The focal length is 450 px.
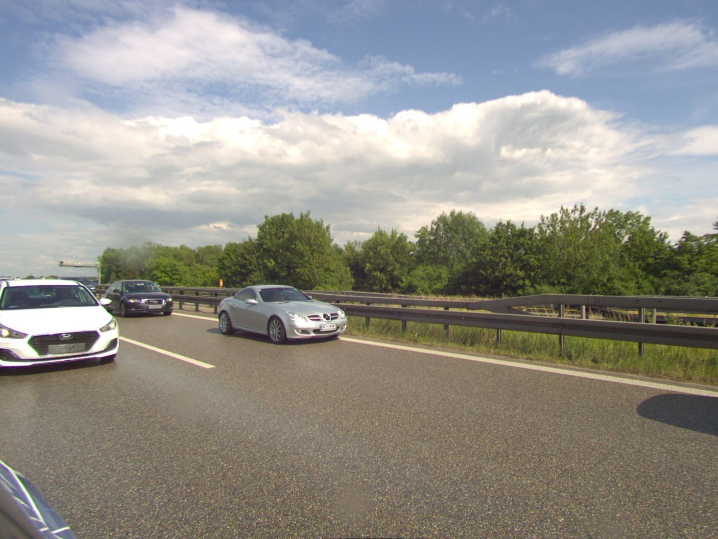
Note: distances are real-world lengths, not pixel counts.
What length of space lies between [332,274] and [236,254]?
16.2 meters

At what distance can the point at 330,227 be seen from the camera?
2373 inches

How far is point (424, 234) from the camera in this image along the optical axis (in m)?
56.0

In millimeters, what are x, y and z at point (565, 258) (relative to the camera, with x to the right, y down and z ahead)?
(15686, -792, 33358)

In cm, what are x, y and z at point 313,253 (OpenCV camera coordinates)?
(-612, -217, 6081)

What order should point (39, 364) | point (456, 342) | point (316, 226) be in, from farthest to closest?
1. point (316, 226)
2. point (456, 342)
3. point (39, 364)

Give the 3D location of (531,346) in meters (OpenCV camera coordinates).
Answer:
(3.38, 1.45, 8.60)

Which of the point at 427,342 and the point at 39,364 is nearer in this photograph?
the point at 39,364

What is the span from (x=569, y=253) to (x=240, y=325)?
3182cm

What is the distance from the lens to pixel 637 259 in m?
33.0

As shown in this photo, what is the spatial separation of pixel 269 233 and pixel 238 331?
5647cm

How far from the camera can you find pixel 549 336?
29.3ft

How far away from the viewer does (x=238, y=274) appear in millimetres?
68498

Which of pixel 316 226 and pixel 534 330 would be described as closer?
pixel 534 330

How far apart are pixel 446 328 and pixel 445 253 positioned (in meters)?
35.9

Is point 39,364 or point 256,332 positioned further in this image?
point 256,332

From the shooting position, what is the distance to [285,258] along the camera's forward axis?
66.4 meters

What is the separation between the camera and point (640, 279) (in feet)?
101

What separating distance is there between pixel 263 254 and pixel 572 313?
61685 mm

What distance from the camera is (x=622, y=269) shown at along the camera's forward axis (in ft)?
102

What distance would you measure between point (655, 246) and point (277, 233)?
49108 millimetres

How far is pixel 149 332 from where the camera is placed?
13.0m

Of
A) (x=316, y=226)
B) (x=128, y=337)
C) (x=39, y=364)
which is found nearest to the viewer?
(x=39, y=364)
